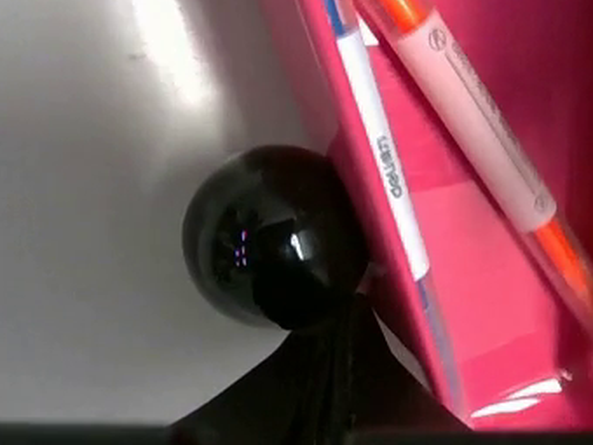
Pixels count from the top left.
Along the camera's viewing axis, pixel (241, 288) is 11.1 cm out.
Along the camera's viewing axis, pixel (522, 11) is 12.6 cm out.
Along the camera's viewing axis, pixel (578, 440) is 3.2 cm out.
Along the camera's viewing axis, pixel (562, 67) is 13.1 cm out.
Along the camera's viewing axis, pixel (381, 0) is 11.3 cm out.
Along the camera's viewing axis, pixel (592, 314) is 14.6 cm out.
